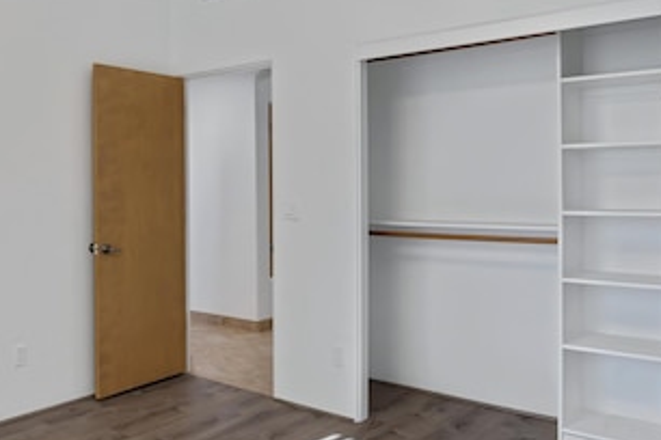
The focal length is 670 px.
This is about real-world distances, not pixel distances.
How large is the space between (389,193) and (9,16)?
262 centimetres

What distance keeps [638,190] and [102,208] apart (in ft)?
9.57

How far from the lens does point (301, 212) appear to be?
403 centimetres

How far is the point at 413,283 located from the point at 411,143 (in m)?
0.90

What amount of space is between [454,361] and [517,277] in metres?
0.65

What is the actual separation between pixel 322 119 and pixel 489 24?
3.29 ft

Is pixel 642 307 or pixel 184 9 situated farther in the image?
pixel 184 9

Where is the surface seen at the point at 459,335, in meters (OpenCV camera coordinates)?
(0.74, 0.69, 4.35)

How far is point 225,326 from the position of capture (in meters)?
6.14

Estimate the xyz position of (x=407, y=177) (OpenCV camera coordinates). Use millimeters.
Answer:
(459, -277, 4479)

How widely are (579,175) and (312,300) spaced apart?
61.8 inches

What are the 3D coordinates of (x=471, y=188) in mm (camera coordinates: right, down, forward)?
(810, -196, 4275)

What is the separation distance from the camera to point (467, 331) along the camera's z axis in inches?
170

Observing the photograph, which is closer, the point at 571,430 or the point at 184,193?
the point at 571,430

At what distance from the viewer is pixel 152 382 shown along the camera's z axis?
4371 millimetres

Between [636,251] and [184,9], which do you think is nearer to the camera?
[636,251]

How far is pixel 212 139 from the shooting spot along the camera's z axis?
6162mm

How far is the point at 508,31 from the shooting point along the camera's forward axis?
3.44 metres

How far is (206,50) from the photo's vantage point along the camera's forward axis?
4.39 m

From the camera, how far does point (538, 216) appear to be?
4.08 m

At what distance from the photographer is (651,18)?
335 cm
